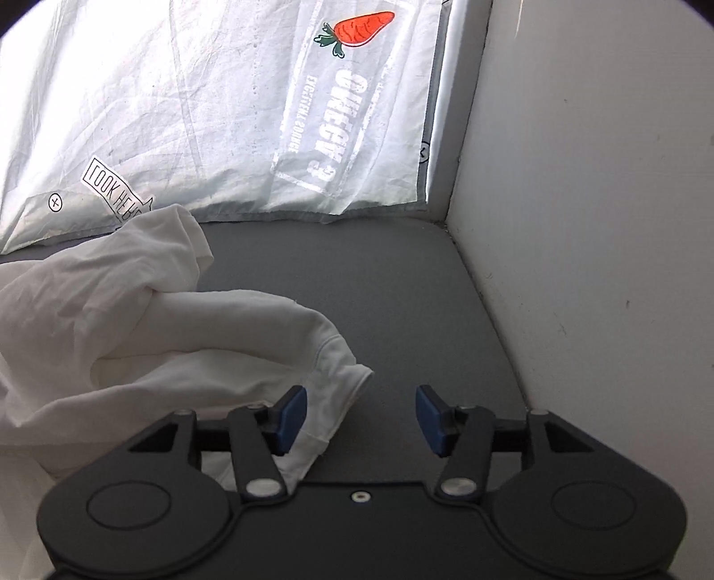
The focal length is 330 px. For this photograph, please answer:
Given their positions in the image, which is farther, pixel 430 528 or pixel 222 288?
pixel 222 288

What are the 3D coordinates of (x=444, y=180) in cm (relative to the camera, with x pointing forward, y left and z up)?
(33.8, -8.5, 14.1)

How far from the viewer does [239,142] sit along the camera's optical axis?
29.3cm

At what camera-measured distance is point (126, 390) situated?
0.398 feet

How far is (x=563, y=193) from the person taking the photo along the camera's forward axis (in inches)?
6.78

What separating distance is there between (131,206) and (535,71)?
0.43 metres

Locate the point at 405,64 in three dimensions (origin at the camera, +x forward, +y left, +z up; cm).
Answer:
(23.6, -3.5, 21.9)

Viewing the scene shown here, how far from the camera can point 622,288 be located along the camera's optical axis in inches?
5.12

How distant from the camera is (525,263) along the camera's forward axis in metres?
0.22

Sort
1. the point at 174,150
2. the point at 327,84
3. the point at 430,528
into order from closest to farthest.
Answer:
the point at 430,528, the point at 327,84, the point at 174,150

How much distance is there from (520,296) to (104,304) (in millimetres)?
276

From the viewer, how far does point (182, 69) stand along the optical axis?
22.6 cm

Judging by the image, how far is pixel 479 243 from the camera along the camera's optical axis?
11.62 inches

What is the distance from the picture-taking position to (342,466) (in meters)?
0.18

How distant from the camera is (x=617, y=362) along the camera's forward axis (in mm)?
133

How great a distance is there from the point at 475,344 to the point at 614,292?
0.414ft

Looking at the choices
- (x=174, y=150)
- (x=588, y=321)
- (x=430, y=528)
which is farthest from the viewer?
(x=174, y=150)

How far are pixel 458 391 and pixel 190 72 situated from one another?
14.66 inches

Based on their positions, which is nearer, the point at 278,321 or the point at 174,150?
the point at 278,321

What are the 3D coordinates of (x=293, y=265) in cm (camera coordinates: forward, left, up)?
(29.8, 6.6, 4.1)

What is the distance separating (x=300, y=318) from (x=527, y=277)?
160 millimetres

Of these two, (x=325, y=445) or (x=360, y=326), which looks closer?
(x=325, y=445)

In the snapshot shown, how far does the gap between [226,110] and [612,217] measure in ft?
1.09
